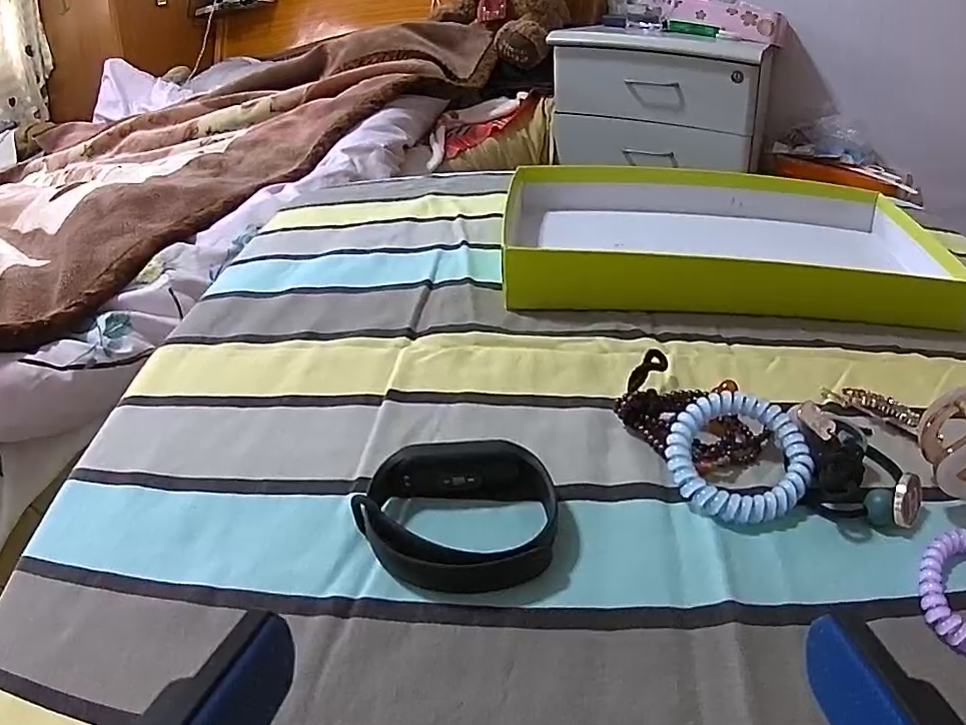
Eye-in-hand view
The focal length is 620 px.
i wonder if the black wristband at (x=448, y=471) is wider than 37 millimetres
(yes/no) yes
From the camera's point of view, which is nearer: the brown blanket at (x=70, y=222) or the black wristband at (x=448, y=471)? the black wristband
Which is closer: the shallow lime-green box at (x=821, y=244), the white nightstand at (x=638, y=95)? the shallow lime-green box
